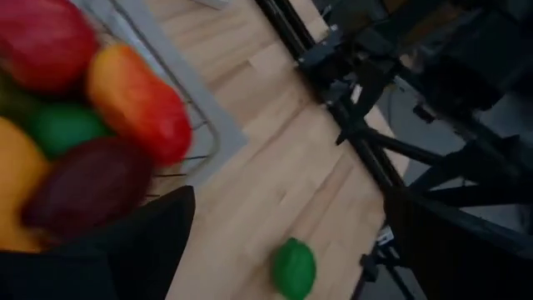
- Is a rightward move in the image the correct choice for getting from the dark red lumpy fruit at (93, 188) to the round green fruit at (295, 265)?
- Yes.
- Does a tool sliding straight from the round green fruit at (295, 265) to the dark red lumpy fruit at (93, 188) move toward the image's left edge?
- Yes.
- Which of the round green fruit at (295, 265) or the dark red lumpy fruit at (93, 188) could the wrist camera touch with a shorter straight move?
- The dark red lumpy fruit.
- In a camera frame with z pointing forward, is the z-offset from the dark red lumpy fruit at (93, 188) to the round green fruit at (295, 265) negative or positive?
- Positive.
